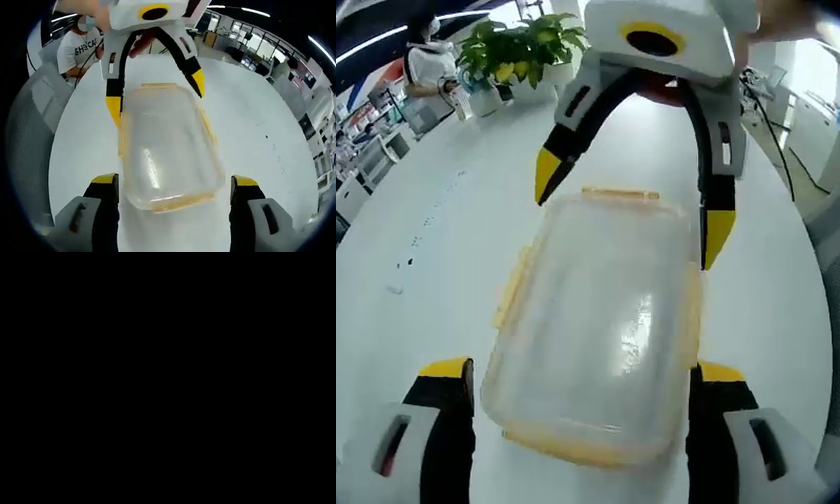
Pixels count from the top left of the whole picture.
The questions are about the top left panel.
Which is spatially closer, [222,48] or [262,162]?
[262,162]

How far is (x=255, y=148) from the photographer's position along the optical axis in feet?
0.742

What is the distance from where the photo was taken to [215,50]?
11.606ft

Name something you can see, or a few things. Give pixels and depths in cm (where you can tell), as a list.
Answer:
- container (168,152): 19.5 cm
- white shirt (79,50)
- grey chair (31,121)

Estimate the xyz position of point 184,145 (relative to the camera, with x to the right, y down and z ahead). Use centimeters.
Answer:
(2.2, 3.3, 20.7)

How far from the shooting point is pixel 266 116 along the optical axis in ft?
1.037

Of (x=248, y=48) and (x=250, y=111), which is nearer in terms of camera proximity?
(x=250, y=111)

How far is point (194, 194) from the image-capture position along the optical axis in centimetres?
15.8

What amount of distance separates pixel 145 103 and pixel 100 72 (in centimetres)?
27.8

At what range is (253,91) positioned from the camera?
408mm

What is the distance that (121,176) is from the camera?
15.8 cm

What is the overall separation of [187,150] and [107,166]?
14.9 cm

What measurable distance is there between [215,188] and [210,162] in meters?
0.051

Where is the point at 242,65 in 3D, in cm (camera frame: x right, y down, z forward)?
(266.5, -235.7, 312.9)

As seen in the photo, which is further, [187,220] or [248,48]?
[248,48]

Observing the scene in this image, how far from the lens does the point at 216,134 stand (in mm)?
234

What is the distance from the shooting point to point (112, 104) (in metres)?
0.128

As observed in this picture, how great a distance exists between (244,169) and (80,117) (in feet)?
1.322
